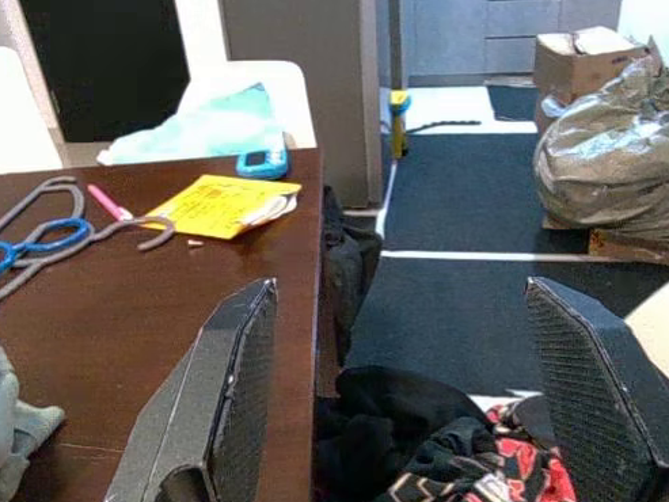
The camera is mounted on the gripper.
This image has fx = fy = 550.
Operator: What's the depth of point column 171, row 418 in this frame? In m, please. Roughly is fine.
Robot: 0.08 metres
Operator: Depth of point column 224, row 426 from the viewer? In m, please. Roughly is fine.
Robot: 0.08 metres
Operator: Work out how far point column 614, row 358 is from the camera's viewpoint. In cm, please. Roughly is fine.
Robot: 8 centimetres
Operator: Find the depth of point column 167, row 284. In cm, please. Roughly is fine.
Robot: 47 centimetres
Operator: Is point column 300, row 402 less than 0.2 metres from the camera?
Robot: no
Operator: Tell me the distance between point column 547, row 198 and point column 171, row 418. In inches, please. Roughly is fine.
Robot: 64 inches
